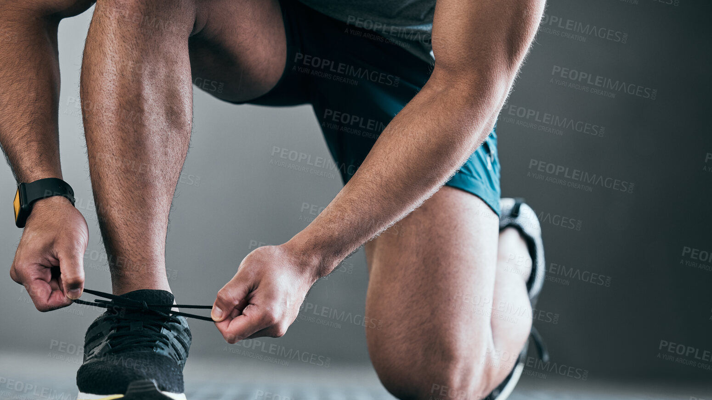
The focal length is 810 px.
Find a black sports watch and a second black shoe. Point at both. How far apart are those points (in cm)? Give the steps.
Black sports watch: at (36, 194), depth ≈ 73.4 cm
Second black shoe: at (135, 355), depth ≈ 68.6 cm
Gap across the image ≈ 17.2 cm
Depth gap = 73.4 - 68.6 = 4.8 cm
Straight-line distance = √(gap across the image² + depth gap²) = √(17.2² + 4.8²) = 17.9 cm
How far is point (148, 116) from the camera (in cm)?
78.3
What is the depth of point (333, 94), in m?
1.08
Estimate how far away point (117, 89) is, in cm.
77.8
